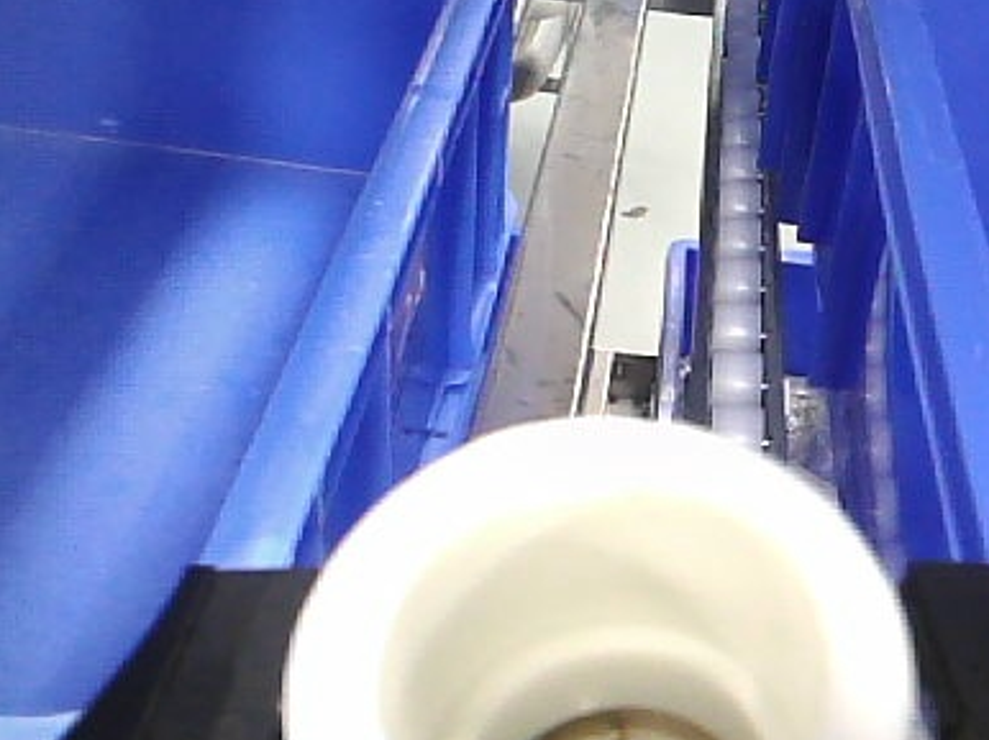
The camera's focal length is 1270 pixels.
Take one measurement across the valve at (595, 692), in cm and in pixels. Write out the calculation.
Real span ≈ 4.3 cm
Edges: (283, 692), (915, 692)
Apparent span = 915 - 283 = 632 px
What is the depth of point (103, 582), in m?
0.416
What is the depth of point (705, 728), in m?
0.106
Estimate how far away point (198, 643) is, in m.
0.096
